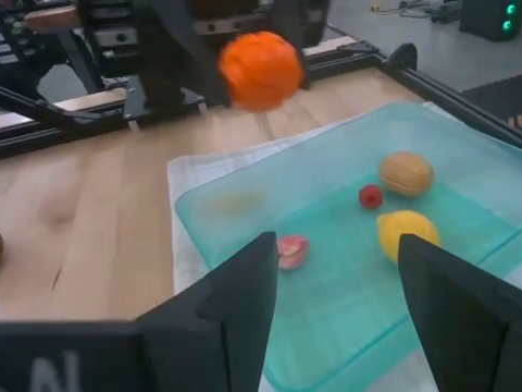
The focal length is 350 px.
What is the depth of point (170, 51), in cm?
23.7
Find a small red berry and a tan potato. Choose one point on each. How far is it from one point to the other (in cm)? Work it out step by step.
Small red berry: at (370, 196), depth ~ 33.9 cm
Tan potato: at (407, 172), depth ~ 33.1 cm
Offset in the image plane ~ 4.0 cm
Depth offset = 33.9 - 33.1 = 0.8 cm
Total distance = sqrt(offset in the image plane**2 + depth offset**2) = sqrt(4.0**2 + 0.8**2) = 4.1 cm
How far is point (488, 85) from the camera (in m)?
2.18
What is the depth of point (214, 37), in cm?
26.3
